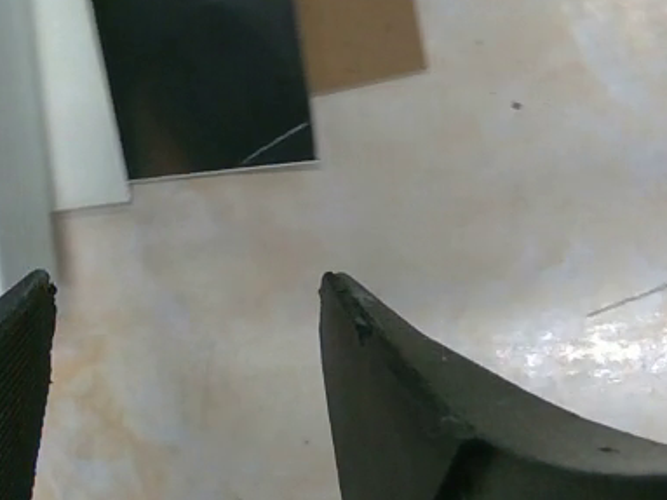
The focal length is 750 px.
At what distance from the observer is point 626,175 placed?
0.563 ft

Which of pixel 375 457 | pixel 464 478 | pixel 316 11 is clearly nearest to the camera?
pixel 464 478

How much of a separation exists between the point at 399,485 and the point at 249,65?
11.0 cm

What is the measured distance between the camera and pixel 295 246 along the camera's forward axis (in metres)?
0.19

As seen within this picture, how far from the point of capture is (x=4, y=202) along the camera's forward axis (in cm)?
17.1

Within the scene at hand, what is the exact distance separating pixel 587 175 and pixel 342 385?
77 millimetres

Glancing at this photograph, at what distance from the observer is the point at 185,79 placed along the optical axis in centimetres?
17.9

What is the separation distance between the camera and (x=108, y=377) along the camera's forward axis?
20.9 cm

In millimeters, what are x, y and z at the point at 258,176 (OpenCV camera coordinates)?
(-19, -18, 185)

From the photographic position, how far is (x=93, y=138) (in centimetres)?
18.9

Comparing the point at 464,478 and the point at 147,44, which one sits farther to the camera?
the point at 147,44

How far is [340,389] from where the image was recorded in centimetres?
13.2

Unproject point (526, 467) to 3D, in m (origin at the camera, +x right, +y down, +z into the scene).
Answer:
(0.016, 0.019, 0.070)

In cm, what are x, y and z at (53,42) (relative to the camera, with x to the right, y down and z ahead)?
(-7.2, -5.3, 18.2)

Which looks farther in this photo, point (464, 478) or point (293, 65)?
point (293, 65)

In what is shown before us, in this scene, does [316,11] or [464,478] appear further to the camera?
[316,11]

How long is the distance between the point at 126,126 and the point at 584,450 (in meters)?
0.14

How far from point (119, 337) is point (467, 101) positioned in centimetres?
11.0

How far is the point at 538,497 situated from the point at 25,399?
83 millimetres

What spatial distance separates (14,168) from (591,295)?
0.449 feet

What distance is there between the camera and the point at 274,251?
0.622ft

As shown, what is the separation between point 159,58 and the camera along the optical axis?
0.18 m

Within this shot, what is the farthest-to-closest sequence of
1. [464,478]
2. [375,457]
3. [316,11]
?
1. [316,11]
2. [375,457]
3. [464,478]
